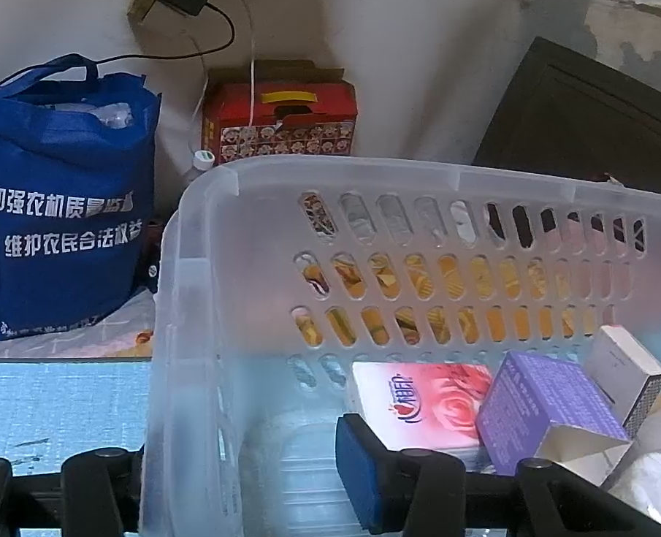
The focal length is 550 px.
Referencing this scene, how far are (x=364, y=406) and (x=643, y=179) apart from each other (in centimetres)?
92.6

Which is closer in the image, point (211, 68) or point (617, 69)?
point (211, 68)

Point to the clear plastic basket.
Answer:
(518, 196)

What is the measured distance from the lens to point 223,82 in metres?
0.81

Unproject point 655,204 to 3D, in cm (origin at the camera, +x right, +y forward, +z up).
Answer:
(17.2, 24.9, 3.6)

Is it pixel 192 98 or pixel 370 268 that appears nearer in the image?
pixel 370 268

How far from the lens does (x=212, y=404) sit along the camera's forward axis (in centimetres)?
10.6

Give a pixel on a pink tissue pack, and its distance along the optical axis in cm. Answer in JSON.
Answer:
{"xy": [423, 400], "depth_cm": 22.7}

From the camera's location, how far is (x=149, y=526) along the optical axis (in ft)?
0.27

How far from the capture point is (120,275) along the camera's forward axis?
0.71 metres

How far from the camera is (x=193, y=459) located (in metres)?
0.09

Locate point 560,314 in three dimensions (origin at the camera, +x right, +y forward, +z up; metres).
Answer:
(0.118, 0.260, -0.022)

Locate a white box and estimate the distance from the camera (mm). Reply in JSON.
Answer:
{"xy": [627, 371], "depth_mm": 185}

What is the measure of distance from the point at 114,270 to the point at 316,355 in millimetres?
548

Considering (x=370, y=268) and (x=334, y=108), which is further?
(x=334, y=108)

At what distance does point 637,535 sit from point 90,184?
65.7 centimetres

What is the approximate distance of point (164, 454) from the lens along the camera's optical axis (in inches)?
3.69

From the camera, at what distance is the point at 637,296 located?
267 millimetres

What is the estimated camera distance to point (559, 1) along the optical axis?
1.04m

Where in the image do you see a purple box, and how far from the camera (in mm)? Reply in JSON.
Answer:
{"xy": [543, 415], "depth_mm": 167}

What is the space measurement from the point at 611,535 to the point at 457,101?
114.6 centimetres
